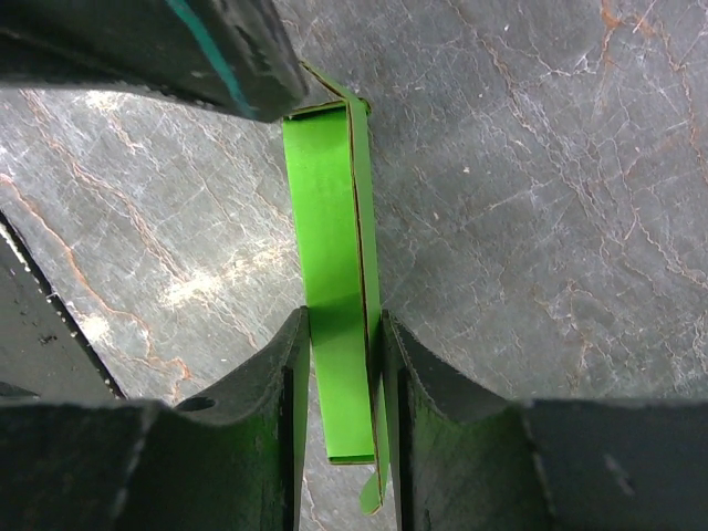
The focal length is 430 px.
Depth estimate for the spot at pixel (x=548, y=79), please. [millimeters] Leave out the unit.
196
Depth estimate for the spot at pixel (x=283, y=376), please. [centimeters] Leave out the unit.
9.0
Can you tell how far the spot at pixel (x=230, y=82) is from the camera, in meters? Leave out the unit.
0.067
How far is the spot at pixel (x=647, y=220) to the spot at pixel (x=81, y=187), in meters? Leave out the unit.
0.282
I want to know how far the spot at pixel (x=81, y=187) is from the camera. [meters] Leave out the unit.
0.206
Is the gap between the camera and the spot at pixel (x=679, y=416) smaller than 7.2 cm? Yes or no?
yes
